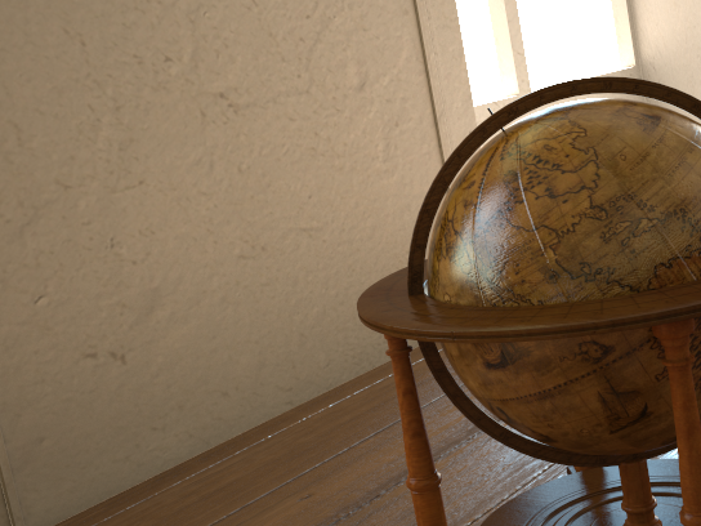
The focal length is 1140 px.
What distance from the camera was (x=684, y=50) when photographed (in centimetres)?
997

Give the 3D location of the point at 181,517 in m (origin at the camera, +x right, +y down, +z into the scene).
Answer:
(-0.65, 0.98, 4.48)

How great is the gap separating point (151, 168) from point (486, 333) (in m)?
2.97

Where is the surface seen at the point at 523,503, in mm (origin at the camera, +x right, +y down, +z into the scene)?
(510, 706, 3341)

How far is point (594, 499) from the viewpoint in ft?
10.7

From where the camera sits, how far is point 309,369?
5.75 metres

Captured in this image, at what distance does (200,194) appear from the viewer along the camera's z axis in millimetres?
5271

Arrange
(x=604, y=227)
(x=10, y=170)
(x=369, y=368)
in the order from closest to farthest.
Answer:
(x=604, y=227) < (x=10, y=170) < (x=369, y=368)

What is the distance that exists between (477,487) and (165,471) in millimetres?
1572

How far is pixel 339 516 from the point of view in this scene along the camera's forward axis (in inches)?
164

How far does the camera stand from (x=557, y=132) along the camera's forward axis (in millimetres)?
2668

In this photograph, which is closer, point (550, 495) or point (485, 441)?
point (550, 495)

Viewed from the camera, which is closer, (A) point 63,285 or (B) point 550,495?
(B) point 550,495

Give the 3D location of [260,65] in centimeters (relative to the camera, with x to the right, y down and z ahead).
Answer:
(-43, -96, 556)

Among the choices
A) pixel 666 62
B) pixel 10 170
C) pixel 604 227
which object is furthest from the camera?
pixel 666 62

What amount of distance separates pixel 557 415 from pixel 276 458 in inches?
98.2

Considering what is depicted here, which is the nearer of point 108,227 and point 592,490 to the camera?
point 592,490

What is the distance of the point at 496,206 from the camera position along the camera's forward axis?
8.64ft

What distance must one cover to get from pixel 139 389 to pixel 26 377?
547 millimetres

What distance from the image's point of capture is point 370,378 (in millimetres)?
5918

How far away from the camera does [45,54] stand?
471cm

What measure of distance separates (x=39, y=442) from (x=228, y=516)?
85cm

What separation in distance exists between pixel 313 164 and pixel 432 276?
3.04 m
